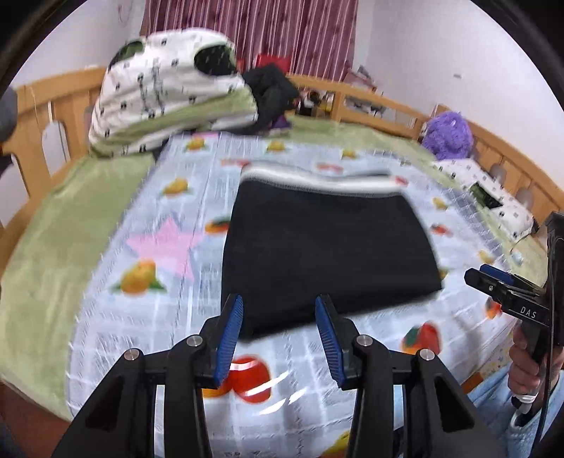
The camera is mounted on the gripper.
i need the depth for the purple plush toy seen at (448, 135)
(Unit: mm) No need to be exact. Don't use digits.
Nine hundred sixteen millimetres.
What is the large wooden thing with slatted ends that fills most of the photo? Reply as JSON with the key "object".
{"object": "bed"}
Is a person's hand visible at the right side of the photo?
Yes, a hand is visible at the right edge.
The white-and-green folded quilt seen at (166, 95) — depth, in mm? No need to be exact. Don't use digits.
Five hundred nine millimetres.
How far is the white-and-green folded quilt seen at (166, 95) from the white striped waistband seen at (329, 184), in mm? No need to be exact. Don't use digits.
Six hundred six millimetres.
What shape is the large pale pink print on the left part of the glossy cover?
It is shaped like a star.
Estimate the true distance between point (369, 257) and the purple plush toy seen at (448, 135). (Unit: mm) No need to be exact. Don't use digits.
One thousand three hundred thirty-four millimetres.
